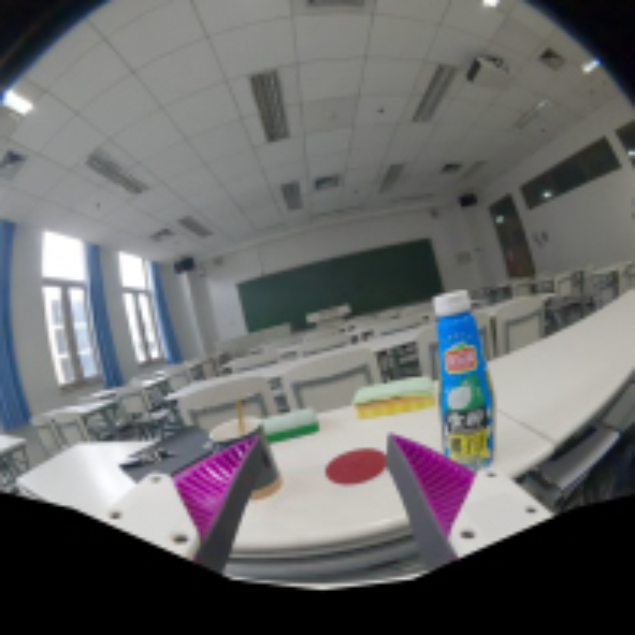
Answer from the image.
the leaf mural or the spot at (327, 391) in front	not in the image
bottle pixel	(459, 378)
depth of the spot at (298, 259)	6.1 metres
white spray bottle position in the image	no white spray bottle in this image
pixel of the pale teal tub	not in frame
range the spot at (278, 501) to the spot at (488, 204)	7.0 metres
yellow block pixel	(391, 401)
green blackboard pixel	(333, 288)
